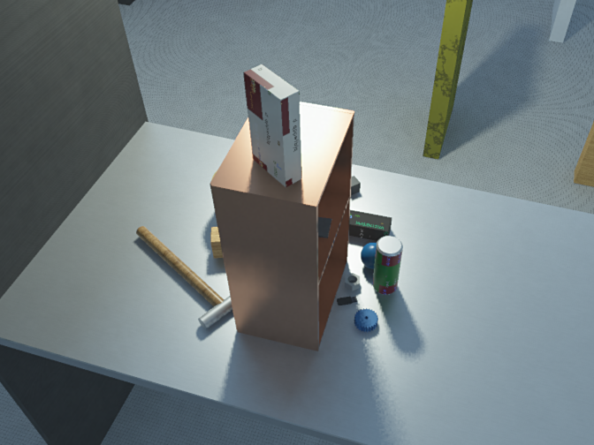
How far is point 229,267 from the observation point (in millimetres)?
1113

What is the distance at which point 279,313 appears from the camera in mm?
1169

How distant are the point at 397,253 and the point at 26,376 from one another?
0.914 metres

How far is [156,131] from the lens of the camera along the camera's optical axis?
1.711 m

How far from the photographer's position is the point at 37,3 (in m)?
1.254

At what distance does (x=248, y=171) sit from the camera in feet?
3.245

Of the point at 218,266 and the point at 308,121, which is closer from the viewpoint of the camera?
the point at 308,121

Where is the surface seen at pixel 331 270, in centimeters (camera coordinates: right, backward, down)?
(7.6, -135.5, 10.4)

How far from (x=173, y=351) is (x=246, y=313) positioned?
0.552 feet

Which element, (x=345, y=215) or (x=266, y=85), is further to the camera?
(x=345, y=215)

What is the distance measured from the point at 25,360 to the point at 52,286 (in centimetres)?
23.5

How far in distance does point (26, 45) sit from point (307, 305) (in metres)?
0.745

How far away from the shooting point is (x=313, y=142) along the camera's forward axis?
1.034 m

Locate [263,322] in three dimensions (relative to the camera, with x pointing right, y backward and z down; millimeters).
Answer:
(-63, -1210, 193)

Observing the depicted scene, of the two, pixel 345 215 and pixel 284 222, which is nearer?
pixel 284 222

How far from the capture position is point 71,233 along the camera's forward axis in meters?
1.465

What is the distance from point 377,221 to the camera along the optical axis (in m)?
1.409

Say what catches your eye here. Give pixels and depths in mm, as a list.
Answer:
- hammer (191, 278): 1332 mm
- can (387, 265): 1240 mm
- box (274, 124): 890 mm
- gear (366, 320): 1254 mm
